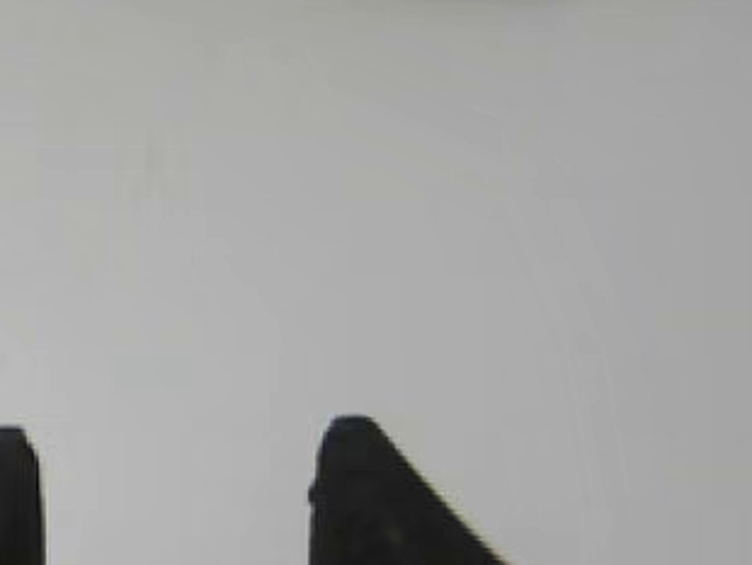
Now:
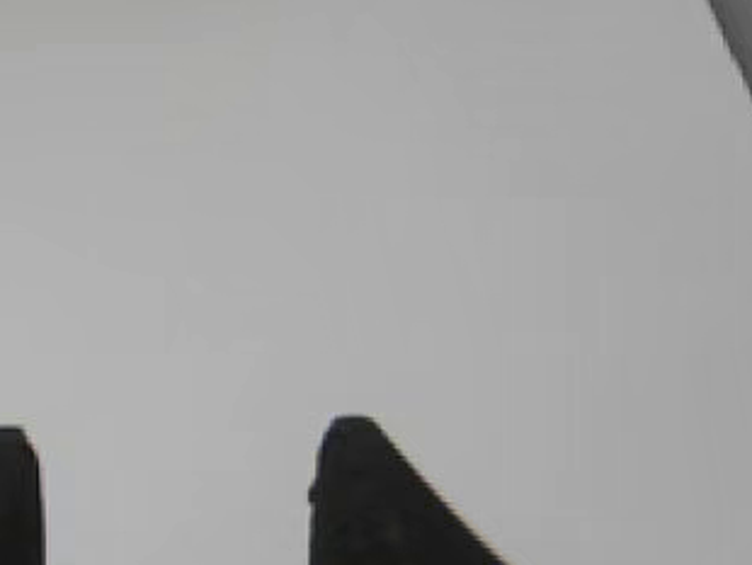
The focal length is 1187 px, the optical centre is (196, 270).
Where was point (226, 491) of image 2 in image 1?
hidden
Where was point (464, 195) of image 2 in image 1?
[697, 290]
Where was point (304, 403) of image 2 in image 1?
[488, 472]
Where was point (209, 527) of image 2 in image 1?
out of view
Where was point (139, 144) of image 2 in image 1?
[364, 174]
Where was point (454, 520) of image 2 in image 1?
on the gripper
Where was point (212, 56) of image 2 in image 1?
[454, 100]
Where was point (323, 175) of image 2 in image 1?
[549, 241]
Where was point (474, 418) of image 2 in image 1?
[667, 526]
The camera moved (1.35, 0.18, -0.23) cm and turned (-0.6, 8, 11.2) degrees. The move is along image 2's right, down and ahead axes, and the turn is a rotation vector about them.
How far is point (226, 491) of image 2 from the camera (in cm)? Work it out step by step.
Match in image 1: hidden, so can't triangulate
Depth by eye ≈ 35.4 cm
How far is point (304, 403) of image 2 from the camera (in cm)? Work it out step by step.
Match in image 1: (488, 472)
Lens distortion: small
Corrected for the turn = (488, 472) rotated by (0.6, -8, -11.2) degrees = (349, 411)
Parallax in x = 349 - 304 = 45 px
Pixels from centre = 349 - 196 = 153 px
Depth = (focal length * move right - pixels from centre * move ahead) / parallax = (1187 * 1.35 - 153 * (-0.23)) / 45 = (1602.45 - (-35.19)) / 45 = 1637.64 / 45 = 36.4 cm
